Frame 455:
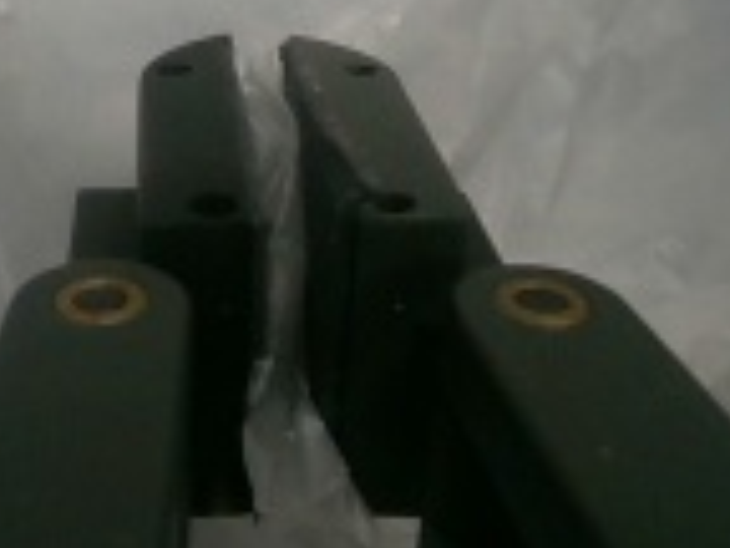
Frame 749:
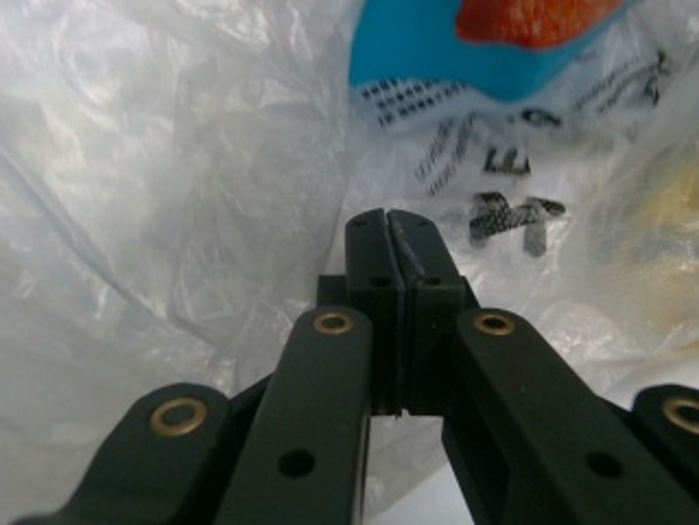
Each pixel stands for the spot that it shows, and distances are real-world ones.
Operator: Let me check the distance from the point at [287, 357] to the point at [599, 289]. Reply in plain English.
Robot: Taking depth into account, the point at [287, 357] and the point at [599, 289] are 10 cm apart.
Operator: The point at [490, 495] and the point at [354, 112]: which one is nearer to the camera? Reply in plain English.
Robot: Of the two, the point at [490, 495] and the point at [354, 112], the one nearest the camera is the point at [490, 495].
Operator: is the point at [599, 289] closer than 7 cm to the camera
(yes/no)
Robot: No
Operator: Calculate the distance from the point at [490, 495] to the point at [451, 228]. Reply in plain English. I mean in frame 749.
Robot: distance from the point at [490, 495] to the point at [451, 228] is roughly 8 cm
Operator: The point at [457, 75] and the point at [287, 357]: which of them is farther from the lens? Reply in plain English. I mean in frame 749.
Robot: Between the point at [287, 357] and the point at [457, 75], the one that lies farther from the camera is the point at [457, 75].
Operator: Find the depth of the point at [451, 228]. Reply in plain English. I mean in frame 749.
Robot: The distance between the lens and the point at [451, 228] is 13 cm.
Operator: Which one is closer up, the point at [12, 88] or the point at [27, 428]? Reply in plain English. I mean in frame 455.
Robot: Of the point at [12, 88] and the point at [27, 428], the camera is closer to the point at [27, 428].
